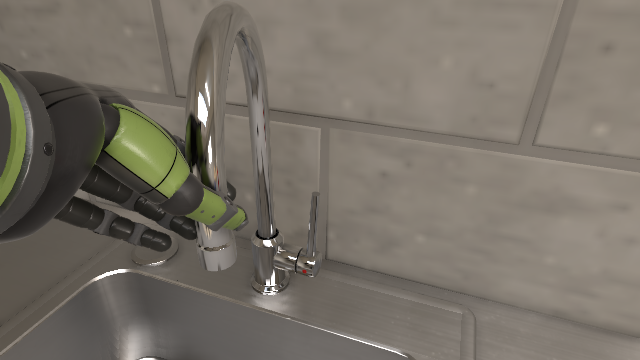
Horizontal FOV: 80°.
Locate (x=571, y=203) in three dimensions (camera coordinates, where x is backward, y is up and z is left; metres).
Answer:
(-0.417, -0.026, -0.273)

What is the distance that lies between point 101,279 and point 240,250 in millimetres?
193

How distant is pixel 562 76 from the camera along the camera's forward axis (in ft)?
1.200

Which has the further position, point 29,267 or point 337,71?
point 29,267

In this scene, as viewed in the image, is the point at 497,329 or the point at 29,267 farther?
the point at 29,267

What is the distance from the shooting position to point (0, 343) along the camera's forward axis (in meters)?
0.440

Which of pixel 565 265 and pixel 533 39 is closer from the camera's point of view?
pixel 533 39

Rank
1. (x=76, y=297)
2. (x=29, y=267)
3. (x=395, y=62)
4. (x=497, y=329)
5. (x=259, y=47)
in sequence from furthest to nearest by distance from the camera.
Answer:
(x=29, y=267)
(x=76, y=297)
(x=497, y=329)
(x=395, y=62)
(x=259, y=47)

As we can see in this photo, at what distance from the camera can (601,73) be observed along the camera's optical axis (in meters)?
0.354

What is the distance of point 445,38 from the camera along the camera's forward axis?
38.4 cm

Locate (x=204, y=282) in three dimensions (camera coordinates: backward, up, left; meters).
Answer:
(-0.527, -0.141, 0.159)

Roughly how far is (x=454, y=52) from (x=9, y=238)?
382 mm

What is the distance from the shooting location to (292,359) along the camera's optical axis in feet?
1.662

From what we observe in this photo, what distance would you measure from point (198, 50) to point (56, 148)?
0.415 feet

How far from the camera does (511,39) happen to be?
1.198 feet

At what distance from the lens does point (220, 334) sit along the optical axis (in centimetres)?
53.8

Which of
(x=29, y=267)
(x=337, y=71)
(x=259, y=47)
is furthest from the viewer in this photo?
(x=29, y=267)

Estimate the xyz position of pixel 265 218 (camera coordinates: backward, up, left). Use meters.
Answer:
(-0.467, -0.047, 0.066)

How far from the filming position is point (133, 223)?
238 millimetres

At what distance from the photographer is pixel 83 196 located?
713mm

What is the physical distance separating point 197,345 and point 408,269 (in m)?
0.329

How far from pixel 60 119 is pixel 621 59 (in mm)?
426

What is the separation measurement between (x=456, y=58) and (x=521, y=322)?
1.092ft
